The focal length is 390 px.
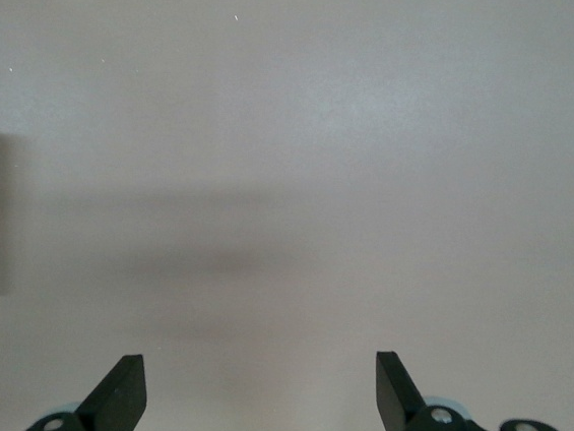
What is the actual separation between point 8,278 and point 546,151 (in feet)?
2.745

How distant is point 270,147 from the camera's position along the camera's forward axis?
1.864 ft

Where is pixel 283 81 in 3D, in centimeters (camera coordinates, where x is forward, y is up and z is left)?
(55.1, 18.7, 0.4)

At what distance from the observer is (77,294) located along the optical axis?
0.621 metres

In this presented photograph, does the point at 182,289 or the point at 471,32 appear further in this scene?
the point at 182,289

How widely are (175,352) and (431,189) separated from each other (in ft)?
1.550

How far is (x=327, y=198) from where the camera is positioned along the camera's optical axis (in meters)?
0.579

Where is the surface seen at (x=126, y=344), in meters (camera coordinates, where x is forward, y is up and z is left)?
(0.633, -0.209, 0.260)

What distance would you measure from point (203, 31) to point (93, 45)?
158 millimetres

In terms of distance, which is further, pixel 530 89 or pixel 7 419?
pixel 7 419

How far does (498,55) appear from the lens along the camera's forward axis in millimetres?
533

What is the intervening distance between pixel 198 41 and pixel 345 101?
22.2 centimetres

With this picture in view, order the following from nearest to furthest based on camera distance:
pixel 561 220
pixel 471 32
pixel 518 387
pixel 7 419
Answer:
pixel 471 32 → pixel 561 220 → pixel 518 387 → pixel 7 419

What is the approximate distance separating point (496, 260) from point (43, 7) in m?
0.746

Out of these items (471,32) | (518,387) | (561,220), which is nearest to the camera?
(471,32)

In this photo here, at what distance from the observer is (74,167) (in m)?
0.584

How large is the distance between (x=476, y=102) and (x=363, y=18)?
0.641 feet

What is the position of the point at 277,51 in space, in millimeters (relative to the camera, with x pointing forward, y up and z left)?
(544, 227, 13)

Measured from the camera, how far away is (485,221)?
576 mm

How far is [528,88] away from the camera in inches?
21.25

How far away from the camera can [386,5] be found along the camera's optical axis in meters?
0.528

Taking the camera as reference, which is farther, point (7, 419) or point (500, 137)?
point (7, 419)

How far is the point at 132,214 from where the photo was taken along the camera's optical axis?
0.594 metres
